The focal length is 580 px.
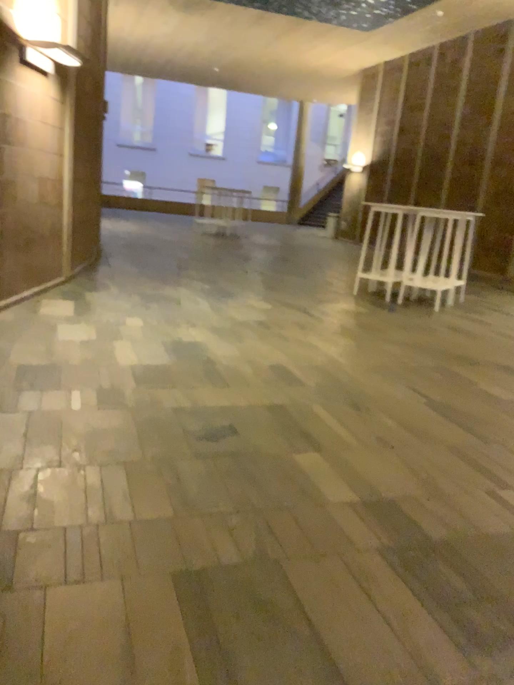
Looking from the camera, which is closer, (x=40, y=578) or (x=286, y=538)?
(x=40, y=578)

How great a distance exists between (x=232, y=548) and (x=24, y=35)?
15.4ft

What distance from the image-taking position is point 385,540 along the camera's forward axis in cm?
212

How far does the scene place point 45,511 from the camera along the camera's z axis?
2.08m

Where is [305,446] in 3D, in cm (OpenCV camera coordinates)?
(24, 55, 284)

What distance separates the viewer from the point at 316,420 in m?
3.20

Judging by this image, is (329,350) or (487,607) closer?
(487,607)

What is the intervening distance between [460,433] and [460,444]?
16cm

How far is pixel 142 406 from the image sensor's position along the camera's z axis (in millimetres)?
3104

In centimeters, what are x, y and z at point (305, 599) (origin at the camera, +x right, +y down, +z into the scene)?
(15, 81, 176)

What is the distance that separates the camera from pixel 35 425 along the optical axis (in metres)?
2.76

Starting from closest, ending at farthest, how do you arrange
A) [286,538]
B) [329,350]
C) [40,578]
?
[40,578] < [286,538] < [329,350]

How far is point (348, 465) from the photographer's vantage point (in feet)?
8.83

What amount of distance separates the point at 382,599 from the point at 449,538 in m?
0.51

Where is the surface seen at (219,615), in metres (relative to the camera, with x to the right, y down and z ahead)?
(-0.11, 0.81, 1.66)

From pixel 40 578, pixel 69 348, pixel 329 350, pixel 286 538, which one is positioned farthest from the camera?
pixel 329 350

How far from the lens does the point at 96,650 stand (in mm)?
1495

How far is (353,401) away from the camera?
3.56m

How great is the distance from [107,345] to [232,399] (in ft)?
3.95

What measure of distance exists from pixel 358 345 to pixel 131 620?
3.56m

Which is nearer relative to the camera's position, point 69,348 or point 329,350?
point 69,348

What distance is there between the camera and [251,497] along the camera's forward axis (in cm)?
231

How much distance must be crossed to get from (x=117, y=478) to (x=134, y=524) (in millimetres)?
334
